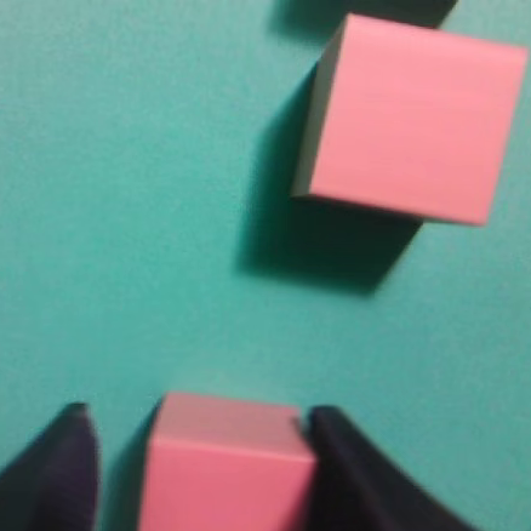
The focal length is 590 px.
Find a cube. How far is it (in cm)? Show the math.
Pixel: (228, 475)
Endpoints: (143, 485), (307, 505)
Size in the image = sqrt((307 - 143)^2 + (505 - 485)^2) = 165 px
Real size: about 2.9 cm
Distance from the camera = focal length * real size / size in the image = 590 * 2.9 / 165 = 10.4 cm
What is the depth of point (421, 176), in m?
0.101
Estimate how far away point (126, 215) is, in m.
0.130
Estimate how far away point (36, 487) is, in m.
0.084
